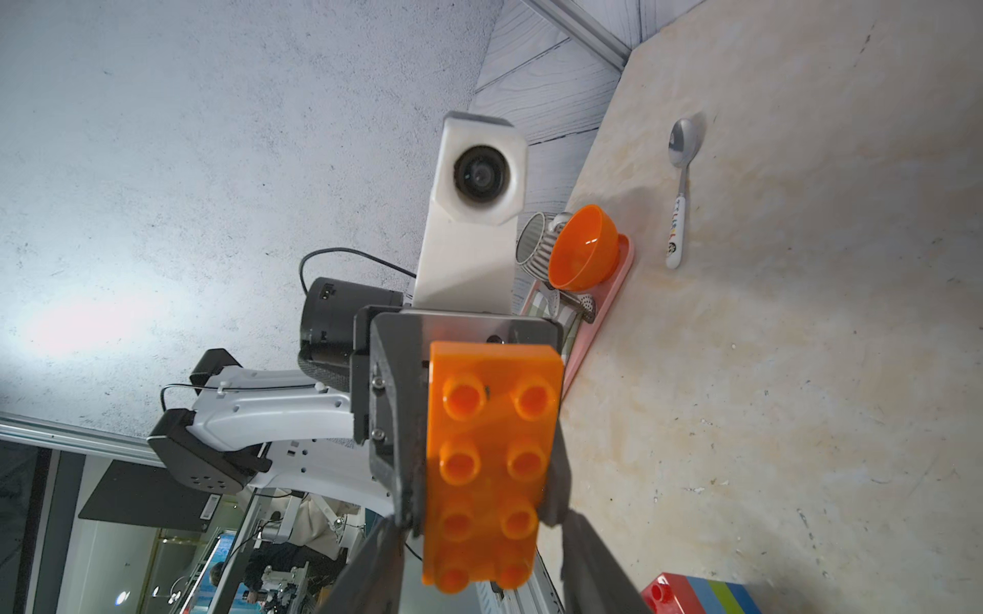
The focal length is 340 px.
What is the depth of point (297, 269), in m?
0.667
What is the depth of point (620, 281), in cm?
43.3
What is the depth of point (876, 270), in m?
0.220
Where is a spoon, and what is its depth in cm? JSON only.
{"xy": [684, 139], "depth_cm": 39.1}
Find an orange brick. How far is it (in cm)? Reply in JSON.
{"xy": [496, 385], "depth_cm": 7.8}
